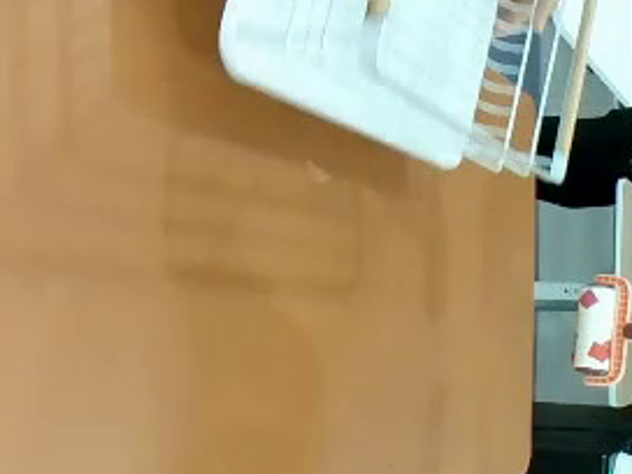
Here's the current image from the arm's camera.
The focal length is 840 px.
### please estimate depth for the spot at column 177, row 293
0.593 m

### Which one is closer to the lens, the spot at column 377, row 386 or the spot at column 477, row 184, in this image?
The spot at column 377, row 386

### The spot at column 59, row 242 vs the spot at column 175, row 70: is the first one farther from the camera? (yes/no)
No

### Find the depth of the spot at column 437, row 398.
0.951 m

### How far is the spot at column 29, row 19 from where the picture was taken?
0.474 m

